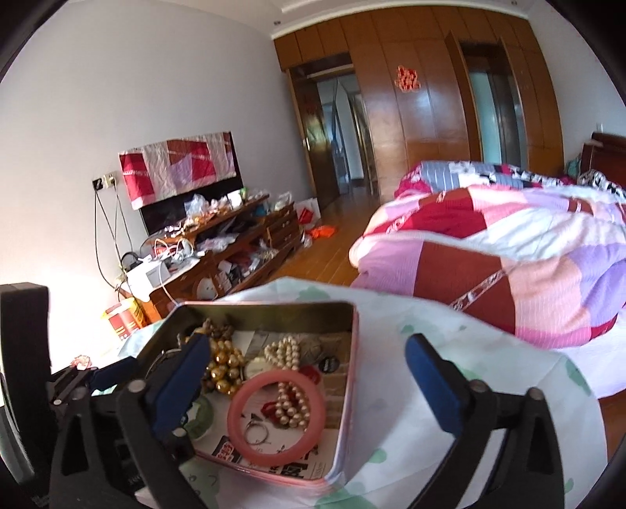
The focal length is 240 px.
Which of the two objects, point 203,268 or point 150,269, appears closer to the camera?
point 150,269

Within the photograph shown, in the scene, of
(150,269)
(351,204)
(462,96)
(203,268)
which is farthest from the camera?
(351,204)

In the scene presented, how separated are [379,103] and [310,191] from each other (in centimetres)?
148.6

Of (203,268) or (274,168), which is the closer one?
(203,268)

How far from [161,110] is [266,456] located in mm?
1972

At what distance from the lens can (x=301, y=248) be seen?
2123 mm

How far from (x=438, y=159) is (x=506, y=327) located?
2688 millimetres

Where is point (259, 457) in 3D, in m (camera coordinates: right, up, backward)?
(-0.031, -0.130, -0.124)

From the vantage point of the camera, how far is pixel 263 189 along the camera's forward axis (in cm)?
226.4

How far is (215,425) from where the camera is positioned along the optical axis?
15.7 cm

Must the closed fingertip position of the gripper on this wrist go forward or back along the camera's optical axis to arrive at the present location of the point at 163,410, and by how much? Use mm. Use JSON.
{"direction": "back", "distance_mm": 68}

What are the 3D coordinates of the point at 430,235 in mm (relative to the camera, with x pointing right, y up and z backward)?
(267, 69, -462)

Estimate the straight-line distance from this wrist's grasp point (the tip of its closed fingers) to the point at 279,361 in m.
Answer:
0.081

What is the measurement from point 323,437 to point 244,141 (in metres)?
2.361

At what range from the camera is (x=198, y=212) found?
1315mm

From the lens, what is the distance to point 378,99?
2.219 metres

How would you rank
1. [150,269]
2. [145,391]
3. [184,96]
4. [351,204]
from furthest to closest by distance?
[351,204] > [184,96] > [150,269] > [145,391]

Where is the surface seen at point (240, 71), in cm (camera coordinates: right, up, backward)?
(-68.2, 206.5, -183.0)

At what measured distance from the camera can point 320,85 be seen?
124.69 inches

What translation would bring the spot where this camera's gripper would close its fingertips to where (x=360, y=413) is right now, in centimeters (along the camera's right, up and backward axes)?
(4.0, -7.3, -2.3)

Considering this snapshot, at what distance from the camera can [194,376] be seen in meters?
0.086

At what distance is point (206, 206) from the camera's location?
1347 mm

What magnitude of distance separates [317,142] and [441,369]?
3539mm

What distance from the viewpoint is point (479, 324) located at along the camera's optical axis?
181 mm

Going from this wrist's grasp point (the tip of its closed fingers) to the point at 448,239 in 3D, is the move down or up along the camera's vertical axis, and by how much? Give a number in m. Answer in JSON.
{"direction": "up", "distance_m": 0.095}

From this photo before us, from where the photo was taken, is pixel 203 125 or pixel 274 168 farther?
pixel 274 168

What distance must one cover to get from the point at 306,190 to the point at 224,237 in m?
1.846
